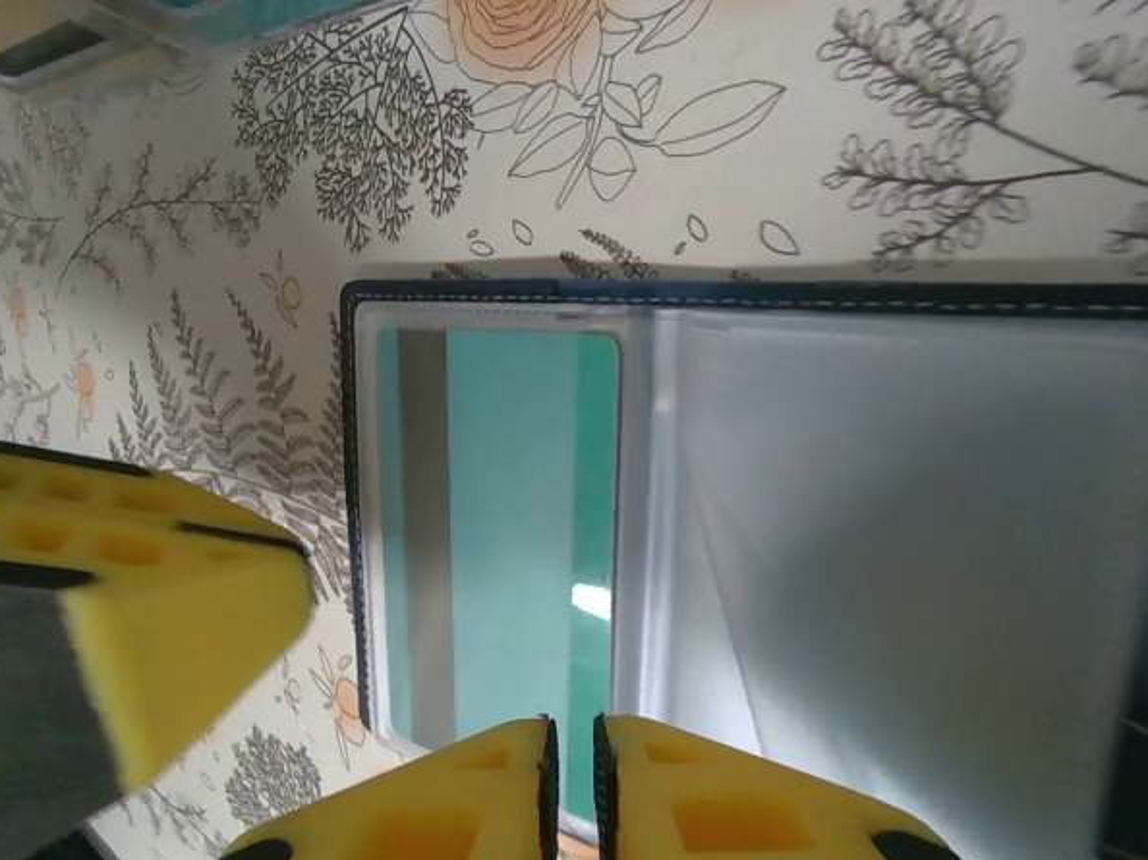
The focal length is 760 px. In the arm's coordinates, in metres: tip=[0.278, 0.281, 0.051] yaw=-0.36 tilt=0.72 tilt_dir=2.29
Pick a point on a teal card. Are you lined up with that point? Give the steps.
Teal card: at (515, 524)
Where the gripper would land if lowered vertically: (692, 673)
Gap right in the picture ≈ -0.035 m
Gap up in the picture ≈ 0.020 m
Picture right, in the arm's axes = (cos(yaw), sin(yaw)) = (cos(-0.36), sin(-0.36)) = (0.936, -0.352)
Picture up, in the arm's axes = (-sin(yaw), cos(yaw)) = (0.352, 0.936)
Move = gap right · picture right + gap up · picture up = -0.035 · (0.936, -0.352) + 0.020 · (0.352, 0.936) = (-0.026, 0.031) m
Goal = tip + move = (0.278, 0.281) + (-0.026, 0.031) = (0.252, 0.312) m
Length of the move = √((-0.026)² + 0.031²) = 0.040 m
Lined up (within 0.02 m)? 0.040 ≥ 0.02, so no
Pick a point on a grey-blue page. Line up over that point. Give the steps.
Grey-blue page: at (911, 582)
Where the gripper would land if lowered vertically: (692, 673)
Gap right in the picture ≈ 0.030 m
Gap up in the picture ≈ 0.019 m
Picture right, in the arm's axes = (cos(yaw), sin(yaw)) = (cos(-0.36), sin(-0.36)) = (0.936, -0.352)
Picture up, in the arm's axes = (-sin(yaw), cos(yaw)) = (0.352, 0.936)
Move = gap right · picture right + gap up · picture up = 0.030 · (0.936, -0.352) + 0.019 · (0.352, 0.936) = (0.035, 0.007) m
Goal = tip + move = (0.278, 0.281) + (0.035, 0.007) = (0.313, 0.288) m
Length of the move = √(0.035² + 0.007²) = 0.036 m
Lined up before moving (within 0.02 m)? 0.036 ≥ 0.02, so no
